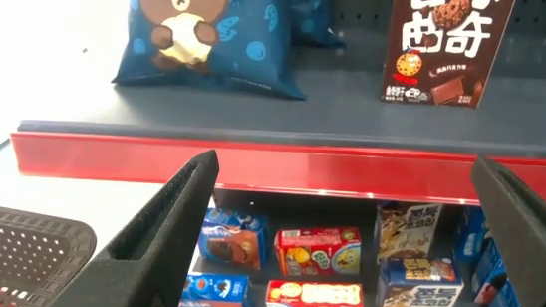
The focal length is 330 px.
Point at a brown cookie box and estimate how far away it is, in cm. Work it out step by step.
Pixel: (445, 31)
Endpoints: (389, 46), (495, 54)
Size in the image = sqrt((495 - 389)^2 + (54 - 46)^2) = 106 px
Physical size: about 8.6 cm
Depth = focal length * physical size / size in the image = 330 * 8.6 / 106 = 26.8 cm
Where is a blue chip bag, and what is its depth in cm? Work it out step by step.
Pixel: (211, 44)
Endpoints: (128, 36), (289, 49)
Size in the image = sqrt((289 - 128)^2 + (49 - 36)^2) = 162 px
Physical size: about 14.2 cm
Depth = focal length * physical size / size in the image = 330 * 14.2 / 162 = 28.9 cm
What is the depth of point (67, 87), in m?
0.327
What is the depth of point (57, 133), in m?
0.280
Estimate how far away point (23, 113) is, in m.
0.287
